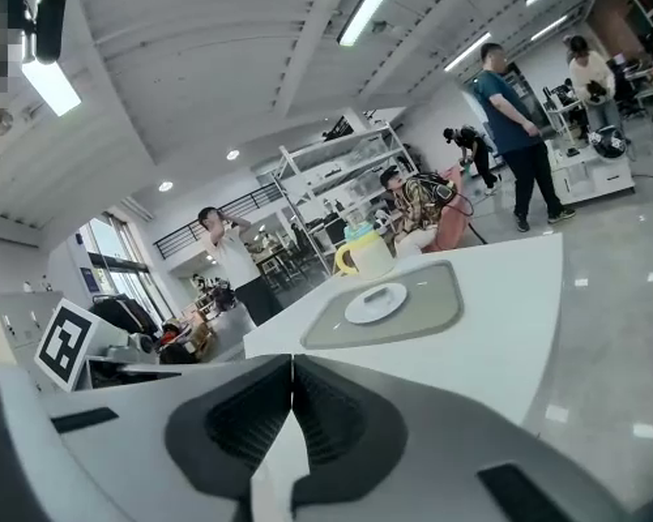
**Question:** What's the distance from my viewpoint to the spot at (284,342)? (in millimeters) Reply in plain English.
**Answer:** The distance from the camera to the spot at (284,342) is 530 mm.

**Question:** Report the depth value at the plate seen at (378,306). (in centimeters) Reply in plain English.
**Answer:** The distance from the camera to the plate seen at (378,306) is 42.8 cm.

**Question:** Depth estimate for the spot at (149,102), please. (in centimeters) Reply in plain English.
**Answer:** The z-distance from the camera to the spot at (149,102) is 109.6 cm.

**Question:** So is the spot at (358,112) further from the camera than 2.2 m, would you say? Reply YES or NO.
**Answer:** YES.

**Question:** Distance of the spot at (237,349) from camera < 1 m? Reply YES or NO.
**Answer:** NO.

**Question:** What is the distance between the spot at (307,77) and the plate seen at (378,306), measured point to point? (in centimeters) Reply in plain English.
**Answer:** The segment joining the spot at (307,77) and the plate seen at (378,306) has a length of 320.5 cm.

